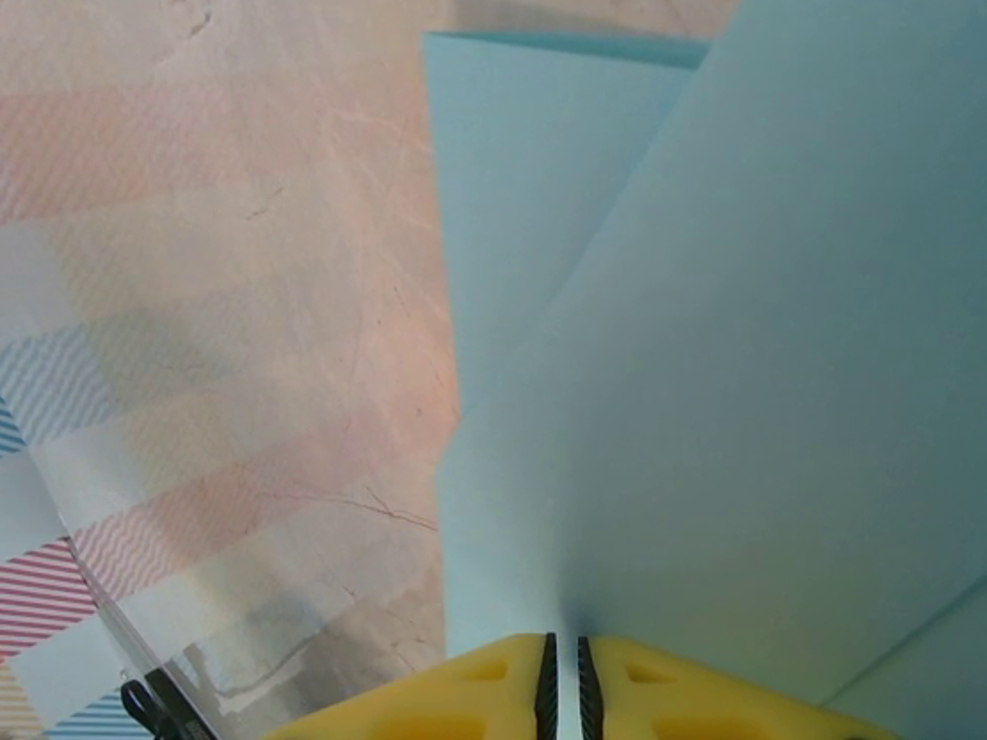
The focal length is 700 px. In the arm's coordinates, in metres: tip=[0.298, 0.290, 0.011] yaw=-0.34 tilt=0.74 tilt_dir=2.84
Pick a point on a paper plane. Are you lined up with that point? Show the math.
Paper plane: at (818, 385)
Spot straight below the gripper: (587, 654)
Gap right in the image ≈ 0.025 m
Gap up in the image ≈ 0.049 m
Image right, in the arm's axes = (cos(yaw), sin(yaw)) = (cos(-0.34), sin(-0.34)) = (0.943, -0.333)
Image up, in the arm's axes = (-sin(yaw), cos(yaw)) = (0.333, 0.943)
Move = gap right × image right + gap up × image up = 0.025 × (0.943, -0.333) + 0.049 × (0.333, 0.943) = (0.040, 0.038) m
New position = tip + move = (0.298, 0.290) + (0.040, 0.038) = (0.338, 0.328) m
Length of the move = √(0.040² + 0.038²) = 0.055 m
Lined up (within 0.02 m)? 0.055 ≥ 0.02, so no
